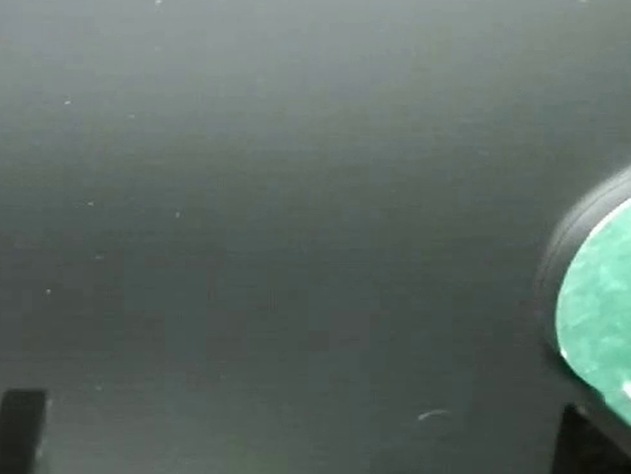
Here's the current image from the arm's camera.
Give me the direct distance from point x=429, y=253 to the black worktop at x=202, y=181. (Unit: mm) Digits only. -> 150
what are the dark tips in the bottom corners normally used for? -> They look like gripper fingers, which are used for grasping and holding objects.
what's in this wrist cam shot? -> A mostly bare dark grey surface with a few light specks, part of a rounded green thing with a dark rim at the right edge, and dark gripper tips in the bottom corners.
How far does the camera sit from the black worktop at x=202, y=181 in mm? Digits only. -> 532
